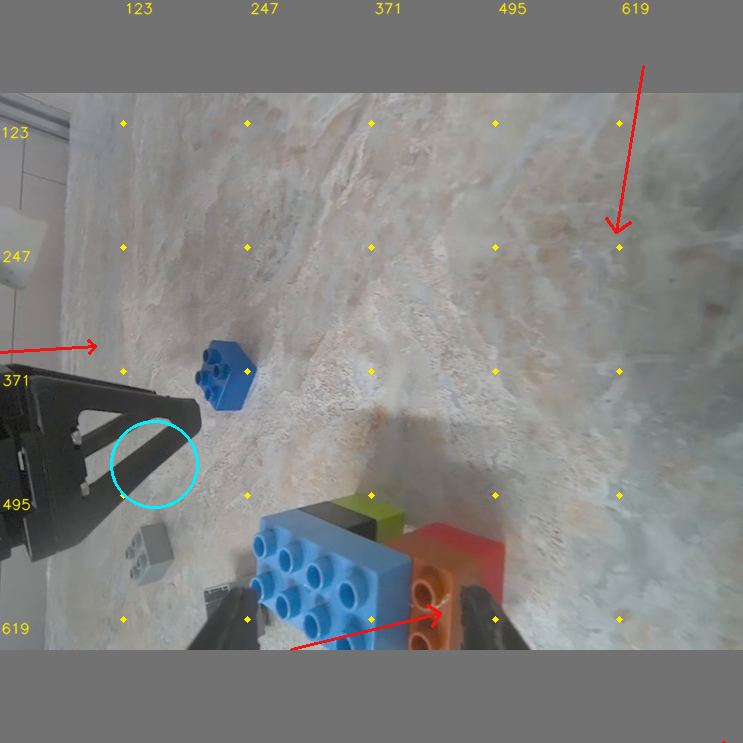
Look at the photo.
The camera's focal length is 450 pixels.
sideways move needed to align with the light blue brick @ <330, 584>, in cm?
0.9 cm left
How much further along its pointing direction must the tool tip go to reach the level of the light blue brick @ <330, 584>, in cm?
4.4 cm
